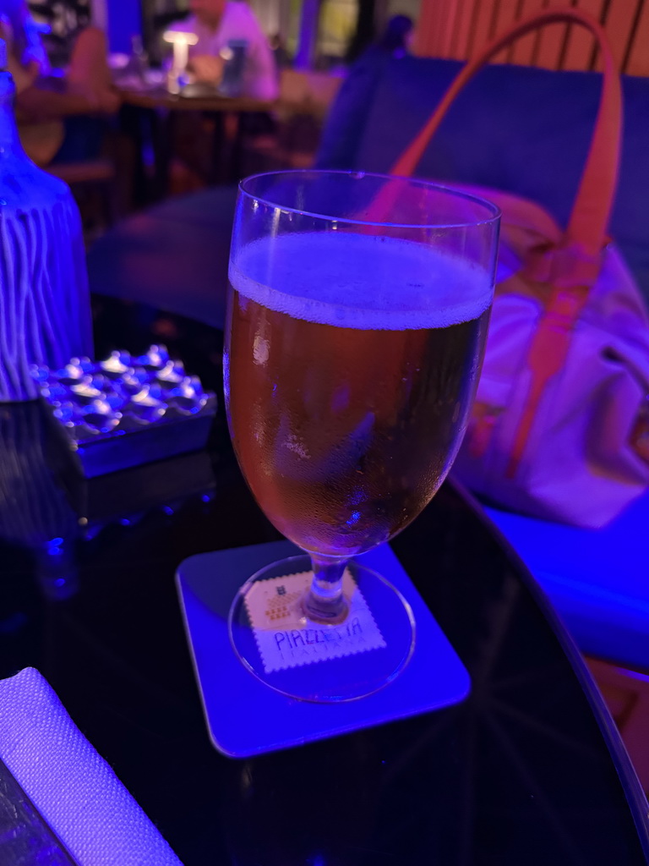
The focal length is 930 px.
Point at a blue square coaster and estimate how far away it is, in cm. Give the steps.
Location: (278, 713)
Opposite edges: (189, 643), (467, 692)
Size in pixels = √((467 − 189)² + (692 − 643)²) = 282 px
Physical size ≈ 9.9 cm
Depth = focal length × physical size ÷ size in pixels = 930 × 9.9 ÷ 282 = 32.6 cm
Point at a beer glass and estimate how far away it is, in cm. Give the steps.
Location: (346, 404)
Opposite edges: (315, 698), (371, 175)
Size in pixels = √((371 − 315)² + (698 − 175)²) = 526 px
Physical size ≈ 16.9 cm
Depth = focal length × physical size ÷ size in pixels = 930 × 16.9 ÷ 526 = 29.9 cm
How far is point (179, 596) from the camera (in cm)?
35.4
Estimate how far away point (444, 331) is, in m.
0.287
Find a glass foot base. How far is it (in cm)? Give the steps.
Location: (320, 644)
Opposite edges: (228, 621), (413, 645)
Size in pixels = √((413 − 228)² + (645 − 621)²) = 187 px
Physical size ≈ 7.0 cm
Depth = focal length × physical size ÷ size in pixels = 930 × 7.0 ÷ 187 = 34.8 cm
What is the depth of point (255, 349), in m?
0.296
